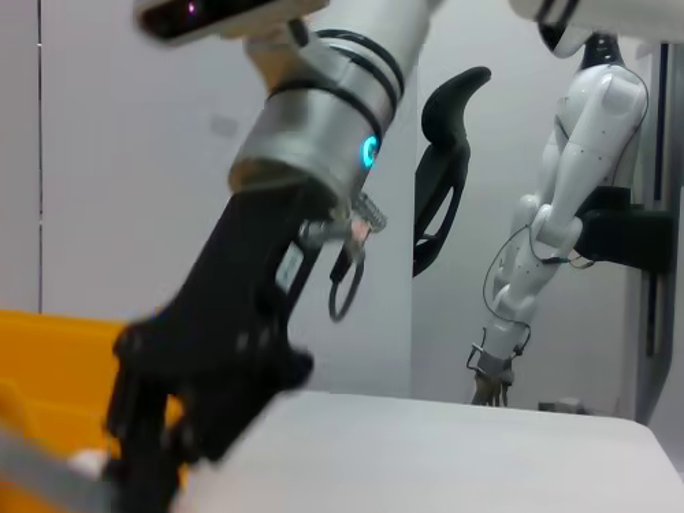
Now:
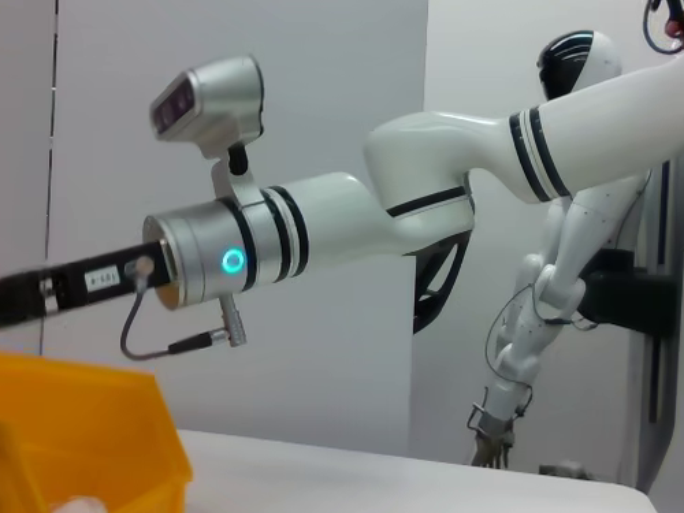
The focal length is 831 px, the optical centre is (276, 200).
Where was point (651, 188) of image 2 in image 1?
[647, 124]
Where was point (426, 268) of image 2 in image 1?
[425, 209]
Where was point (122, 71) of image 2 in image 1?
[109, 21]
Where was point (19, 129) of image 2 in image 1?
[7, 84]
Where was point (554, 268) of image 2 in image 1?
[551, 208]
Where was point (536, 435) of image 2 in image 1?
[536, 374]
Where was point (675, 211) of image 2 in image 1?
[671, 146]
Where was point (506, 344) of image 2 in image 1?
[504, 284]
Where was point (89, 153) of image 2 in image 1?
[79, 107]
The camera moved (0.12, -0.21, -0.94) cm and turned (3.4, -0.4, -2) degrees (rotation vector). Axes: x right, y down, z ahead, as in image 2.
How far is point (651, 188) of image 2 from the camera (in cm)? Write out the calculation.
Same point in image 1: (647, 124)
Lens distortion: small
Corrected for the turn = (647, 124) rotated by (-3.4, 0.4, 2) degrees = (654, 186)
Parallax in x = 654 - 651 = 3 px, too small to triangulate
Estimated depth ≈ 187.8 cm
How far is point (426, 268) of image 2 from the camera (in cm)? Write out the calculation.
Same point in image 1: (425, 209)
Lens distortion: small
Corrected for the turn = (425, 209) rotated by (-3.4, 0.4, 2) degrees = (430, 264)
Parallax in x = 430 - 426 = 4 px, too small to triangulate
Estimated depth ≈ 201.4 cm
